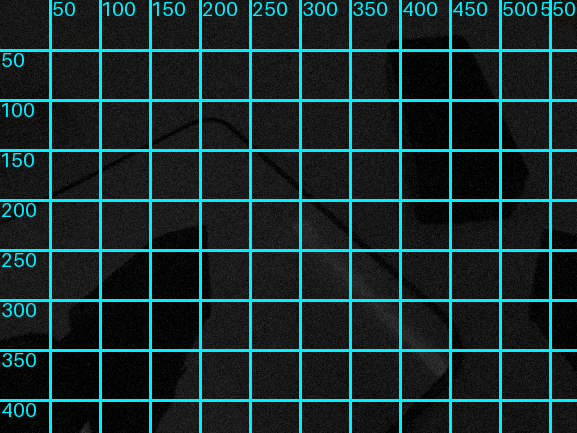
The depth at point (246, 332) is 0.173 m.
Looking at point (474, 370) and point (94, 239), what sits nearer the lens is point (474, 370).
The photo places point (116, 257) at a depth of 0.208 m.
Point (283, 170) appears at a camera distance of 0.228 m.
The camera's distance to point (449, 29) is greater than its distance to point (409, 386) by 0.148 m.
